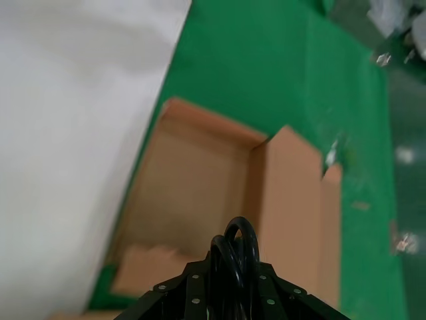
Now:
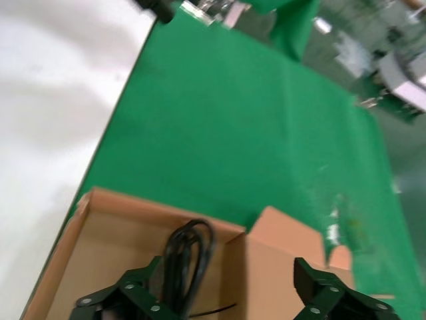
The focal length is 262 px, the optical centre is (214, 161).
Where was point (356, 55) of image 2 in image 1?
[389, 10]
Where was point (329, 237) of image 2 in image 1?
[327, 160]
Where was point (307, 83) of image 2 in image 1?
[328, 36]
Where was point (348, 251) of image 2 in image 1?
[340, 172]
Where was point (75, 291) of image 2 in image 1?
[158, 162]
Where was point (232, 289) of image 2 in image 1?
[255, 176]
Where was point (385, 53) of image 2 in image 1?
[421, 9]
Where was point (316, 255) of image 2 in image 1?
[316, 169]
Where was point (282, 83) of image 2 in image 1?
[306, 34]
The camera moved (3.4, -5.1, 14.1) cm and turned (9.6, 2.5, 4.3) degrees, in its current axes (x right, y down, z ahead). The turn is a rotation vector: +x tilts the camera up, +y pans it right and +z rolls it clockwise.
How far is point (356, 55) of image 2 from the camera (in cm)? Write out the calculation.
In image 1: (389, 10)
Lens distortion: small
Corrected for the turn = (389, 10) rotated by (-9.6, -2.5, -4.3) degrees = (351, 56)
Parallax in x = 351 - 356 = -5 px, too small to triangulate
Estimated depth: about 272.8 cm
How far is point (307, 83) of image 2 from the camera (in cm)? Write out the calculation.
In image 1: (328, 36)
Lens distortion: small
Corrected for the turn = (328, 36) rotated by (-9.6, -2.5, -4.3) degrees = (301, 81)
Parallax in x = 301 - 307 = -6 px, too small to triangulate
Estimated depth: about 62.2 cm
